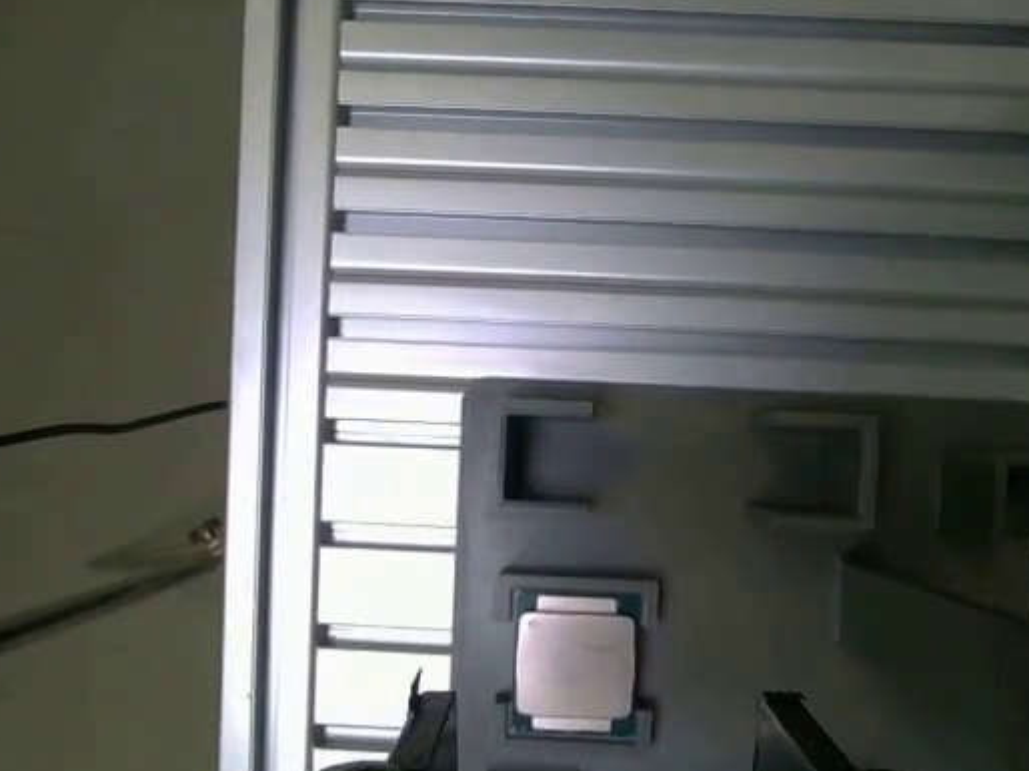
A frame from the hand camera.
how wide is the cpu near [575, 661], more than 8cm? no
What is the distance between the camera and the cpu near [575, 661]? approximately 283mm
